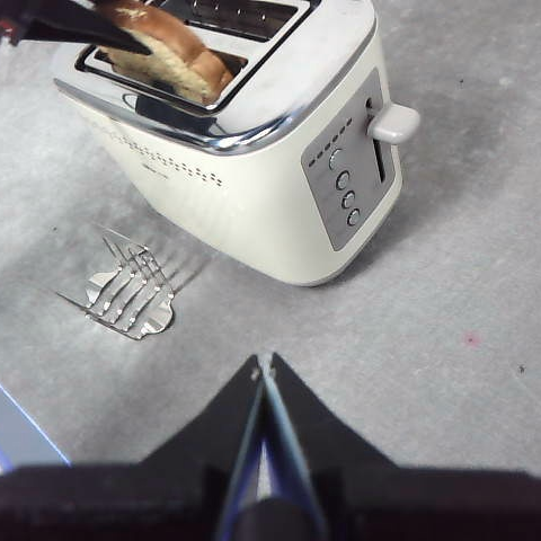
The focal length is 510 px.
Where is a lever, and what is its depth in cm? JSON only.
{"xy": [393, 121], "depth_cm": 32.7}
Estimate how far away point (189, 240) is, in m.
0.49
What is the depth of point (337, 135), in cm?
31.7
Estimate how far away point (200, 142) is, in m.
0.30
